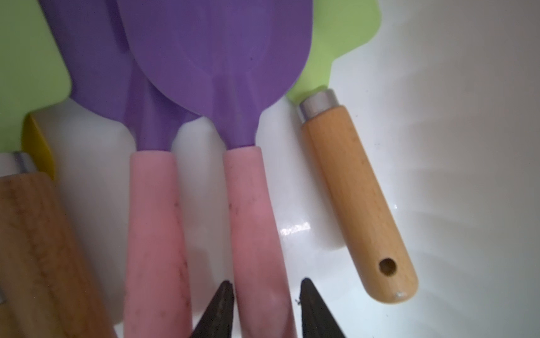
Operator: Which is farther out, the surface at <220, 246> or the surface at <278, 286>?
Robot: the surface at <220, 246>
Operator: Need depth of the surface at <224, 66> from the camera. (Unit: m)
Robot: ~0.084m
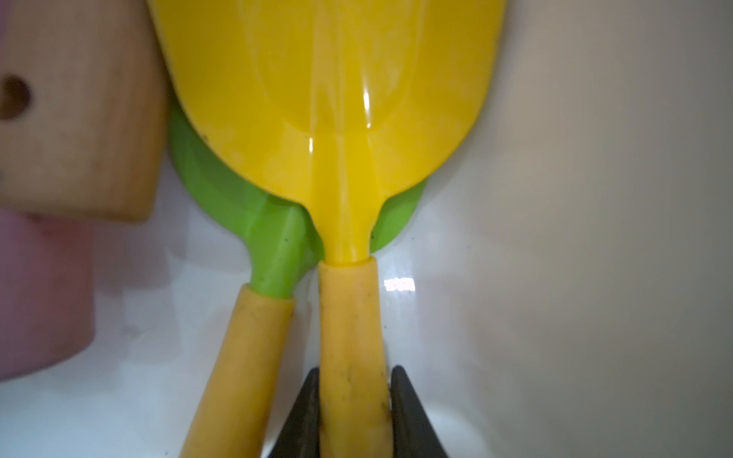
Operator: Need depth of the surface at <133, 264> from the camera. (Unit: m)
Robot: ~0.078m
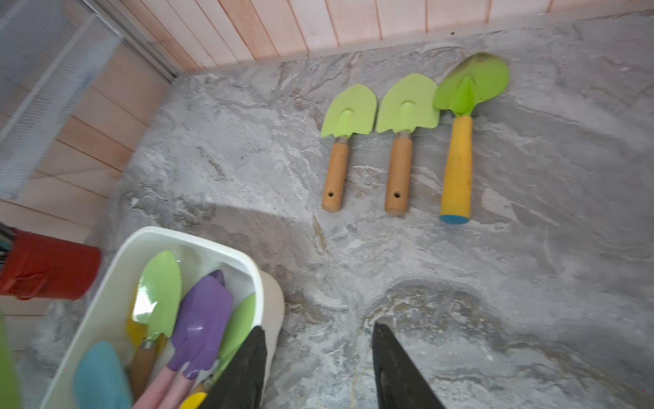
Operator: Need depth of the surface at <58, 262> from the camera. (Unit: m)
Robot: ~0.388m
